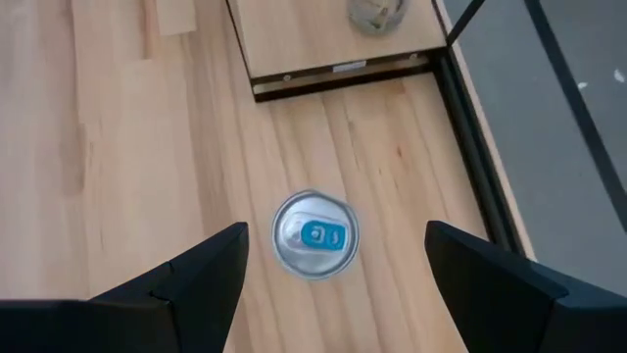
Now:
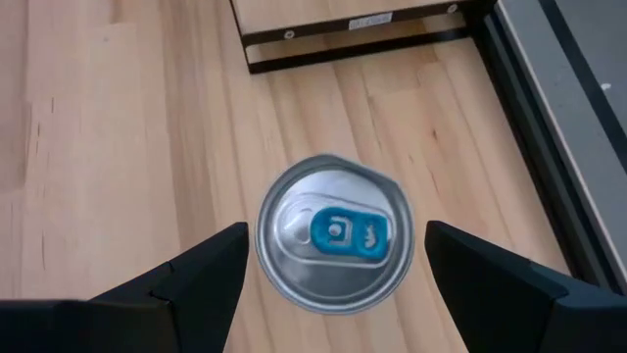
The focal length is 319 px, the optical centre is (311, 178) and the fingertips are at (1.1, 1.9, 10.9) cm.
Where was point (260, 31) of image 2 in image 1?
[264, 75]
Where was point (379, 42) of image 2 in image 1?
[359, 76]
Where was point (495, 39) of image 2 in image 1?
[448, 77]
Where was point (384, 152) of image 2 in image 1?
[359, 165]
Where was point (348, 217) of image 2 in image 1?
[323, 226]
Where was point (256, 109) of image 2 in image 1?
[260, 130]
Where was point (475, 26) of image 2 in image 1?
[435, 64]
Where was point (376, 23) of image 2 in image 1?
[354, 67]
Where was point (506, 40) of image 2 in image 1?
[456, 80]
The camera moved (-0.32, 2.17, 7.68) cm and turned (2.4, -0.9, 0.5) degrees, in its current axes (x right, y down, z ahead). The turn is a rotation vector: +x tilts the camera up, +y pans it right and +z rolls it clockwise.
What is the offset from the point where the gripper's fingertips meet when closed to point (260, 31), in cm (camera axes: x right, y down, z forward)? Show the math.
Same point in image 1: (264, 75)
Lens distortion: small
Corrected for the turn = (264, 75) rotated by (-2.4, 0.9, -0.5) degrees = (269, 90)
Disparity in y = 90 − 31 = 59 px
Pixels from centre = 90 − 178 = -88 px
Depth = (focal length × move down − pixels from centre × move ahead) ÷ disparity = (319 × 2.17 − (-88) × 7.68) ÷ 59 = (692.23 − (-675.84)) ÷ 59 = 1368.07 ÷ 59 = 23.2 cm
Right of the camera = (x − centre x) × depth ÷ focal length = (260 − 311) × 23.2 ÷ 319 = -3.7 cm
Down from the camera = (y − centre y) × depth ÷ focal length = (31 − 178) × 23.2 ÷ 319 = -10.7 cm
From the fingertips = (right, down, depth) − fingertips = (-3.7, -10.7, 23.2) − (1.1, 1.9, 10.9) = (-4.8, -12.6, 12.3) cm
Between the fingers? no
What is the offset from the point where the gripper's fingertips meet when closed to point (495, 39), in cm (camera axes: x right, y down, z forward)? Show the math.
Same point in image 1: (448, 77)
Lens distortion: small
Corrected for the turn = (448, 77) rotated by (-2.4, 0.9, -0.5) degrees = (451, 90)
Disparity in y = 90 − 39 = 51 px
Pixels from centre = 90 − 178 = -88 px
Depth = (focal length × move down − pixels from centre × move ahead) ÷ disparity = (319 × 2.17 − (-88) × 7.68) ÷ 51 = (692.23 − (-675.84)) ÷ 51 = 1368.07 ÷ 51 = 26.8 cm
Right of the camera ≈ 15.6 cm
Down from the camera ≈ -11.8 cm
From the fingertips = (right, down, depth) − fingertips = (15.6, -11.8, 26.8) − (1.1, 1.9, 10.9) = (14.5, -13.7, 15.9) cm
Between the fingers? no
